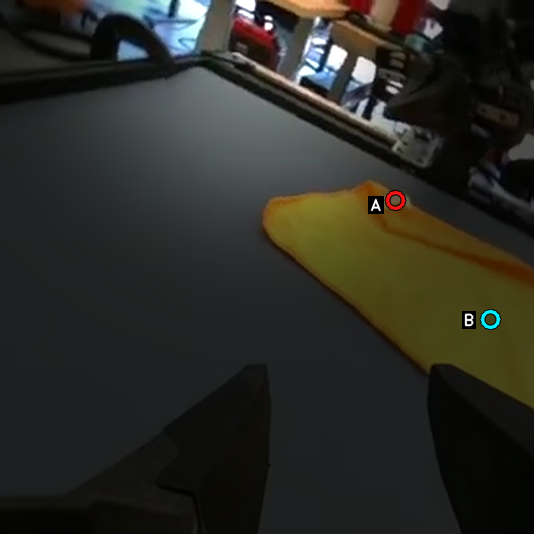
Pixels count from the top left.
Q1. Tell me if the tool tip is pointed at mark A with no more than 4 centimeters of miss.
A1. Nope.

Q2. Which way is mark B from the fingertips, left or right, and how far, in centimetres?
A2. right 14.4

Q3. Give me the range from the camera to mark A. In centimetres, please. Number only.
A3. 52.7

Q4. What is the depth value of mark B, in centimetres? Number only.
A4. 43.2

